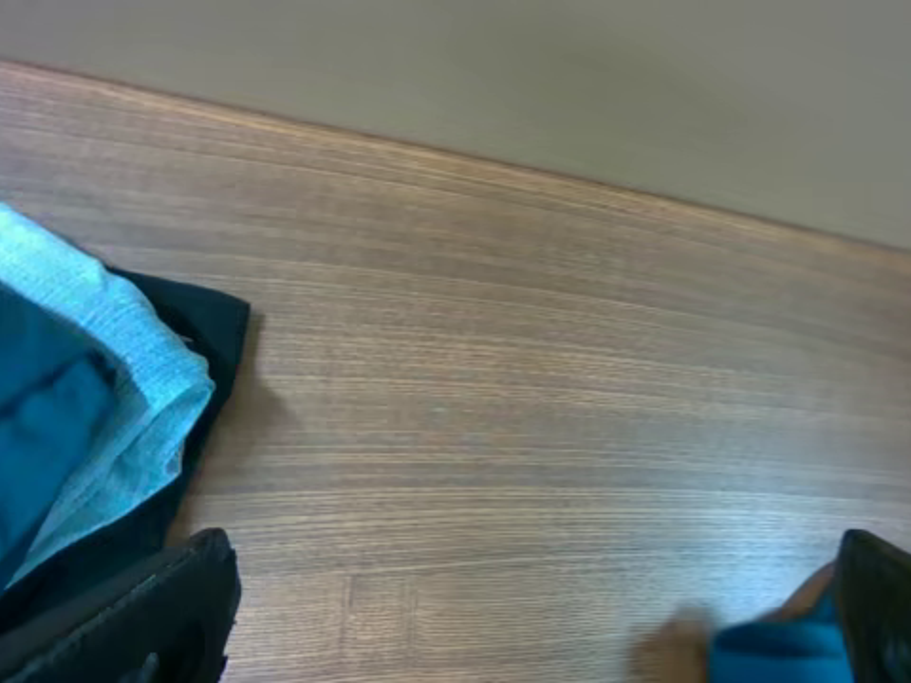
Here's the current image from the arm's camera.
Tool tip moves 29 cm along its heading. Still short of the teal garment at (x=21, y=376) afterwards?
Answer: Nope
Say whether the teal garment at (x=21, y=376) is left of the gripper.
Answer: Yep
